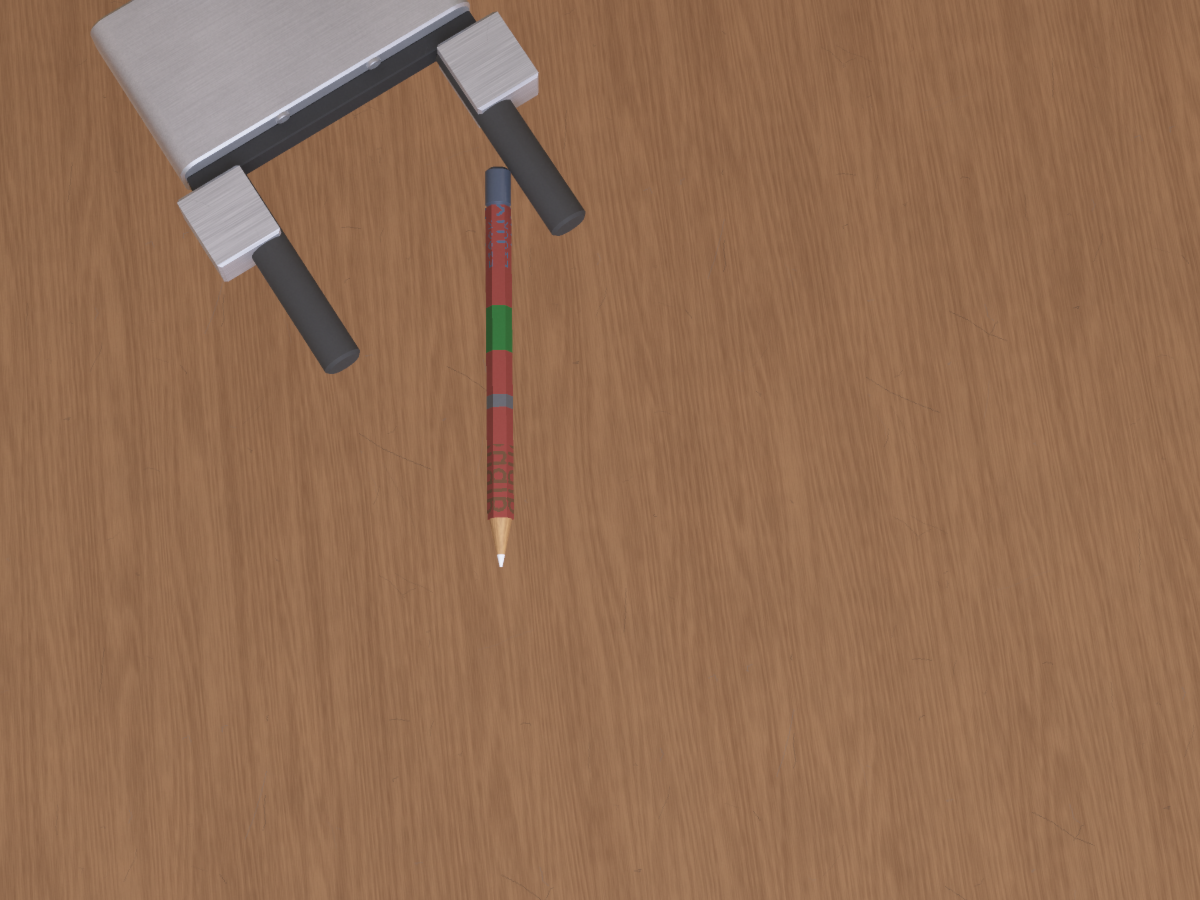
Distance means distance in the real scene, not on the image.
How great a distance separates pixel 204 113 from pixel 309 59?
3.8cm

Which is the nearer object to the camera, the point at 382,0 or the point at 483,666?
the point at 382,0

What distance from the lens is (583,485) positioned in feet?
5.952

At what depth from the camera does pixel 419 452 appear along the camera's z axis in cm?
182.0

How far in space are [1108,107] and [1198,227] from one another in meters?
0.114

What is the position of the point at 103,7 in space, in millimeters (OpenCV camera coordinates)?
(-374, -334, 1915)

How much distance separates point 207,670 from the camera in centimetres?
177.5

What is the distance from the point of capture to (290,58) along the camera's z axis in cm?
80.9

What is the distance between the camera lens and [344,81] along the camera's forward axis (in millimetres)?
814

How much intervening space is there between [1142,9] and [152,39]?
1.259 metres

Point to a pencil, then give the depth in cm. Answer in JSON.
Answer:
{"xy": [499, 356], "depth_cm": 79.8}

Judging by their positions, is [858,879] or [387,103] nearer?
[858,879]

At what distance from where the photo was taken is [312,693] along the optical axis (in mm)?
1771

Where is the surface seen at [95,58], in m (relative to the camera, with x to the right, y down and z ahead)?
(-0.378, -0.293, 1.903)

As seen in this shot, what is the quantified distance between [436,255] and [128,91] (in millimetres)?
1053

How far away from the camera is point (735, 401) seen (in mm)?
1833

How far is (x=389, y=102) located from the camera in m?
1.895

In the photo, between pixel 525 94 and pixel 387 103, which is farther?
pixel 387 103
